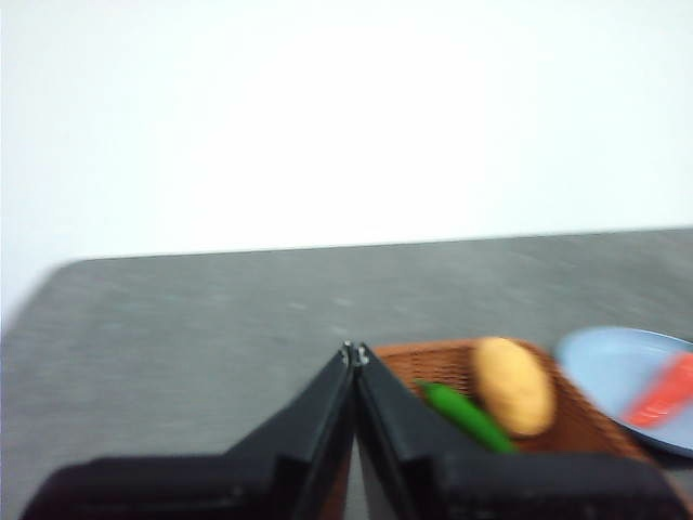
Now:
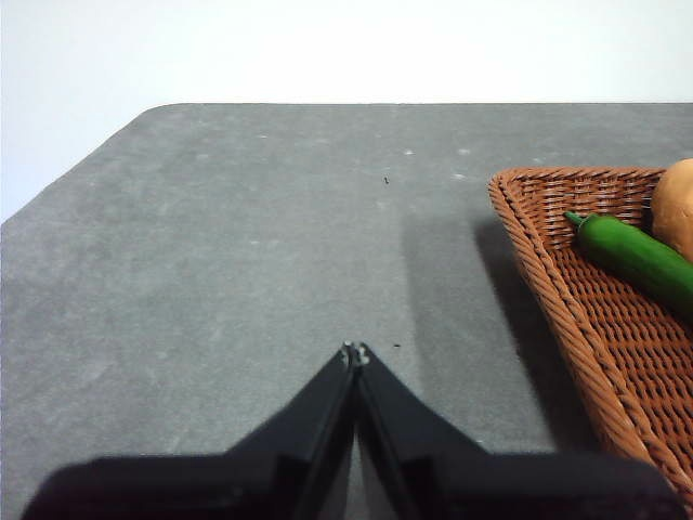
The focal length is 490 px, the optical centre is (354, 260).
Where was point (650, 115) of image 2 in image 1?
[488, 252]
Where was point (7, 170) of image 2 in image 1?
out of view
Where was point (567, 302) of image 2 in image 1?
hidden
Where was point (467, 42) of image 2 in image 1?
[341, 202]
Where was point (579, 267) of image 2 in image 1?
hidden
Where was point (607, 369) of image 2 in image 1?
out of view
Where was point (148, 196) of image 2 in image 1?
[64, 384]
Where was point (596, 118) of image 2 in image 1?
[447, 258]
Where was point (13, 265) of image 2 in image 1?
out of view
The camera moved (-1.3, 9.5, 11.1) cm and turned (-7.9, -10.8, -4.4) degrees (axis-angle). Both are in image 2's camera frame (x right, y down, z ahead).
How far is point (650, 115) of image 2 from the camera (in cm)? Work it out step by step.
Match in image 1: (488, 252)
Lens distortion: small
Corrected for the turn = (488, 252) rotated by (7.9, 10.8, 4.4) degrees = (599, 196)
Parallax in y = 196 - 115 = 81 px
Pixels from centre = 196 - 260 = -64 px
Depth = (focal length * move down - pixels from centre * move ahead) / parallax = (490 * 9.5 - (-64) * 11.1) / 81 = (4655 - (-710.4)) / 81 = 5365.4 / 81 = 66.2 cm
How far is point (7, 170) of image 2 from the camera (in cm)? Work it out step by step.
Match in image 1: out of view, so can't triangulate
Depth by eye ~ 74.7 cm
